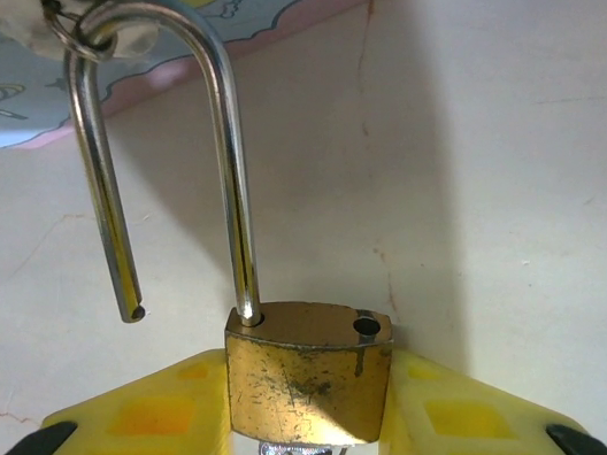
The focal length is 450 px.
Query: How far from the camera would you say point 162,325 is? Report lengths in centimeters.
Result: 12.2
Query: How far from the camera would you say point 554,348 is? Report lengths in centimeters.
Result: 8.0
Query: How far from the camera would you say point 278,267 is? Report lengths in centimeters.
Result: 10.3
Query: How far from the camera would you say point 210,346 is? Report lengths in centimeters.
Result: 11.5
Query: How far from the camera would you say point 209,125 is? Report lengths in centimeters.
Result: 10.6
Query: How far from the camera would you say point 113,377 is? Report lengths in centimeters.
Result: 13.3
